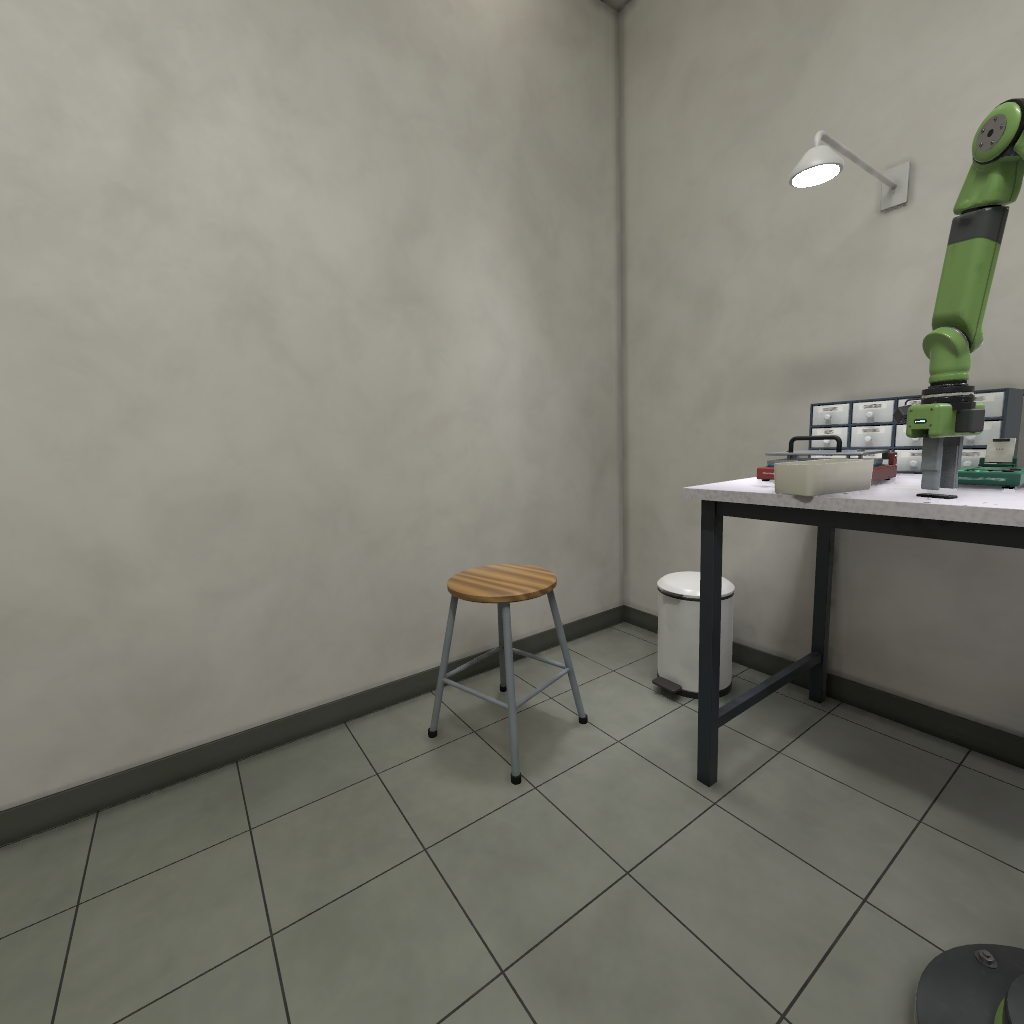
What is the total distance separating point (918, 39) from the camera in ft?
3.974

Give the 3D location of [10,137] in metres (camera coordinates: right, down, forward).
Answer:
(-1.061, -0.792, 1.013)

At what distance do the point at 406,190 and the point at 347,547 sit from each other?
3.724 ft

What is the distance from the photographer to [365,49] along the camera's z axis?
1394 millimetres

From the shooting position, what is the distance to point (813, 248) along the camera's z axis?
145.7cm

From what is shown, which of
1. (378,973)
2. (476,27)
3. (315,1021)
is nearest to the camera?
(315,1021)

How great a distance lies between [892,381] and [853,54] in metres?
0.907

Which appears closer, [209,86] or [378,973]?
[378,973]

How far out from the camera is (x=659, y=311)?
6.322ft

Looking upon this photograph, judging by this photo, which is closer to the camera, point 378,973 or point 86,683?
point 378,973

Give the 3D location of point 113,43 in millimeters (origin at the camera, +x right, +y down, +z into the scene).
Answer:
(-907, -1066, 1089)

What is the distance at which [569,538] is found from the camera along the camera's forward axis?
2039mm

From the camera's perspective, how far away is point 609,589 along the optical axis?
7.261 feet

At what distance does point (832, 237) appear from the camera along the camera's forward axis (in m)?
1.413

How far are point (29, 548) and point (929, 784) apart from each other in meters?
2.198

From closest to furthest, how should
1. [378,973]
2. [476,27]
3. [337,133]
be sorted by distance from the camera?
1. [378,973]
2. [337,133]
3. [476,27]

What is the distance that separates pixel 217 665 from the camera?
1.328 metres

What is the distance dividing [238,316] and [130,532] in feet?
2.032

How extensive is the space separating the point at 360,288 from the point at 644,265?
1.171 metres

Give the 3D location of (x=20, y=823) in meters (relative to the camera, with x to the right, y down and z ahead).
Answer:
(-1.149, 0.728, 1.119)

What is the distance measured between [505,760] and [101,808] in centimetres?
102.3

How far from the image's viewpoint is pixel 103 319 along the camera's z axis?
1124 mm

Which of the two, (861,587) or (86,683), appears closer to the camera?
(86,683)
